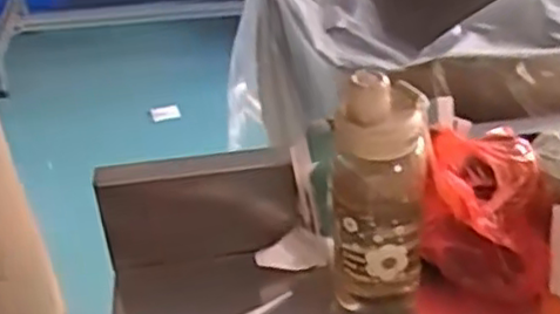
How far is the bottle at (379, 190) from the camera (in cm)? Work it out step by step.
Edges: (371, 70), (359, 310)
Physical span: about 20.4 cm
Apparent span = sqrt((371 - 359)^2 + (310 - 70)^2) = 240 px
Focal length: about 790 px
Distance = focal length * physical span / apparent span = 790 * 20.4 / 240 = 67.1 cm
